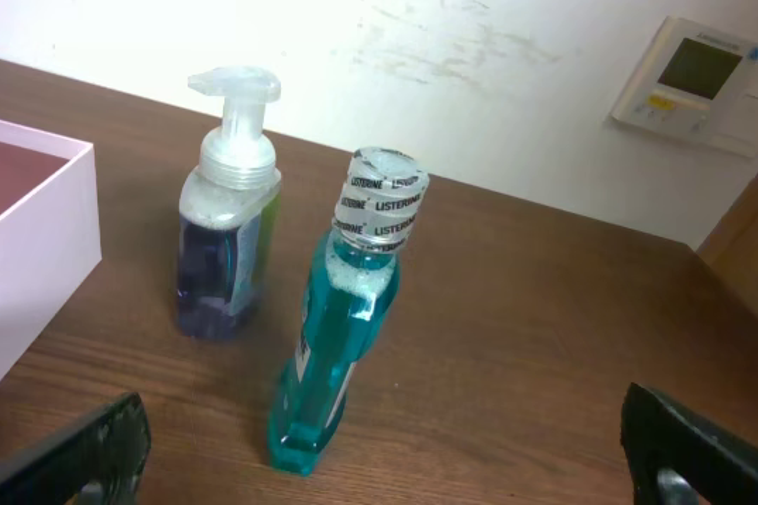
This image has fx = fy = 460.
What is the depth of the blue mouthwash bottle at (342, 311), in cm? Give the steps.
Actual span ~ 3.6 cm
Edge pixels: (303, 300), (382, 322)
Span in the image = sqrt((382 - 303)**2 + (322 - 300)**2) = 82 px
Depth = focal length * actual span / span in the image = 460 * 3.6 / 82 = 20.2 cm
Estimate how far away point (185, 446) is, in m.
0.244
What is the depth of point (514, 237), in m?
0.553
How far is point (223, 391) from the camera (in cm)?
27.8
